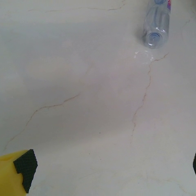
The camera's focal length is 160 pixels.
[request] how far do the fingers have to go forward to get to the bottle @ 157,22
[inches]
[reply] 11.4 in
[request] wrist camera vertical offset from the tool axis to the bottle @ 157,22
[inches]
[reply] up: 2.7 in
[request] Is the gripper currently to the right of the bottle @ 157,22, so that it must move left? Yes or no?
[reply] no
